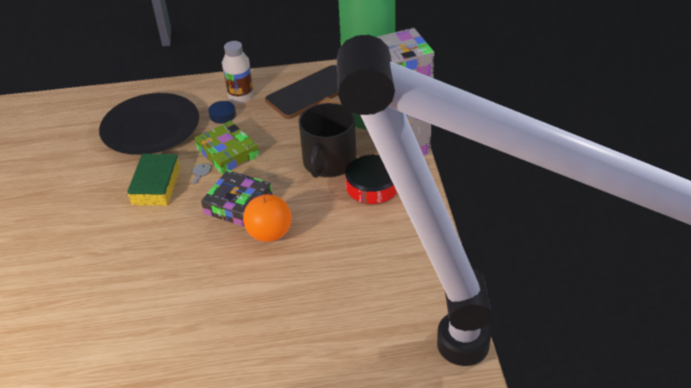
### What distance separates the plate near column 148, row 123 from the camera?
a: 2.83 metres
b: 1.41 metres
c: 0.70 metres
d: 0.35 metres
b: 1.41 metres

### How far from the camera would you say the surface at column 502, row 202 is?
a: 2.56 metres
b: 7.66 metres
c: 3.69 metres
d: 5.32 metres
a: 2.56 metres

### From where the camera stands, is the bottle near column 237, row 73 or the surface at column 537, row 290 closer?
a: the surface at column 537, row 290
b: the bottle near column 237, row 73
b: the bottle near column 237, row 73

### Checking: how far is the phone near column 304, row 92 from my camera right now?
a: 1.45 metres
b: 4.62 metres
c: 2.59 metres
a: 1.45 metres

